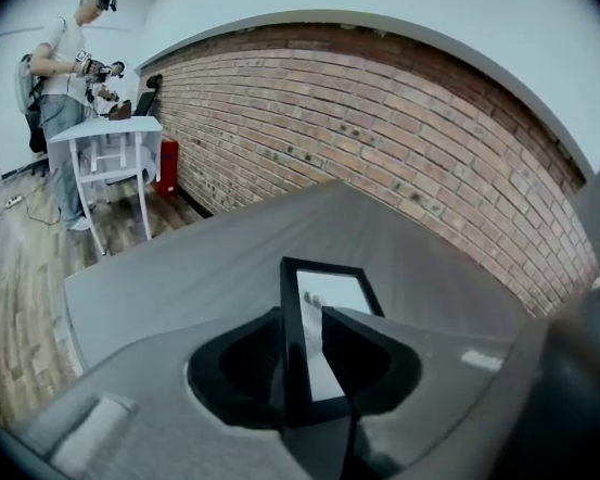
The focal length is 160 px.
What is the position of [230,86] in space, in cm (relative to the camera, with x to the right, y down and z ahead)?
(-44.5, -94.3, 73.4)

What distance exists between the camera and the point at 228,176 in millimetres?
1009

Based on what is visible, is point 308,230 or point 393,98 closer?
point 308,230

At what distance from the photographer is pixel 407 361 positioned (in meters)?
0.046

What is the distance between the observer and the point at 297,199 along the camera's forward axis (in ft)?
1.198

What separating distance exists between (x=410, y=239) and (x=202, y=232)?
49.6 cm

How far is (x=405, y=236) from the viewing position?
420 mm

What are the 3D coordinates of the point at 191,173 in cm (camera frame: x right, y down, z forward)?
(-94.6, -56.4, 121.4)

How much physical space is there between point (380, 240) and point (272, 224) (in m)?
0.238

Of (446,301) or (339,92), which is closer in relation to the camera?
(446,301)

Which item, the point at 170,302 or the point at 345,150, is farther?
the point at 345,150

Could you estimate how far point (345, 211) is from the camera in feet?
1.343

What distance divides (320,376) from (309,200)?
34.0 cm

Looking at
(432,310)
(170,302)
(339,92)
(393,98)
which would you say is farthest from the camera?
(339,92)

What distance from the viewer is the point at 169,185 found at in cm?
133.4

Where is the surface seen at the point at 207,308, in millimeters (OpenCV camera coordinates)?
(-78, 59, 125)

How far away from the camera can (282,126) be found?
0.709 m

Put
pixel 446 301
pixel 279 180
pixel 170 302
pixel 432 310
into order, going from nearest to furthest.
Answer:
1. pixel 170 302
2. pixel 432 310
3. pixel 446 301
4. pixel 279 180

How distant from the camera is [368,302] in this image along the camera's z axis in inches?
6.95

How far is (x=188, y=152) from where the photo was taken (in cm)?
114.5

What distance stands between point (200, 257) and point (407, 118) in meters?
0.770

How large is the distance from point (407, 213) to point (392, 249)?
0.399m

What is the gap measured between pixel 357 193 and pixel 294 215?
0.408 meters
